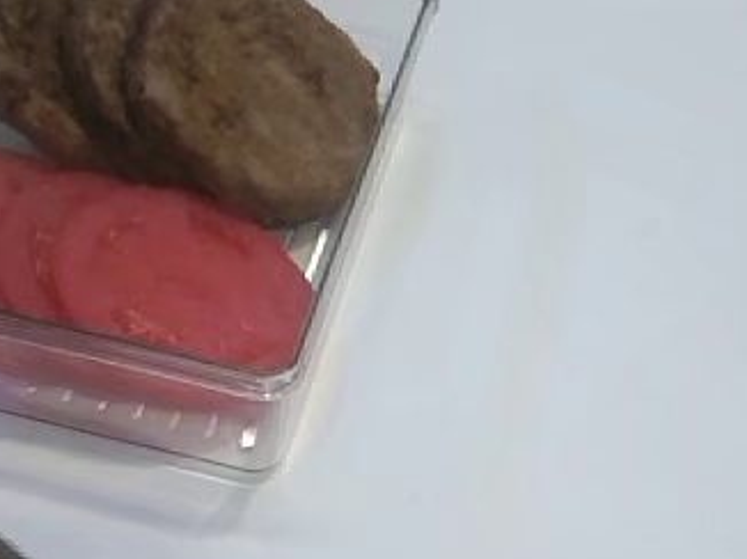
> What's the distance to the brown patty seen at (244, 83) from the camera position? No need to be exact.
14 in, roughly.
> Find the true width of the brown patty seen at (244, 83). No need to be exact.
I'd estimate 3 in.
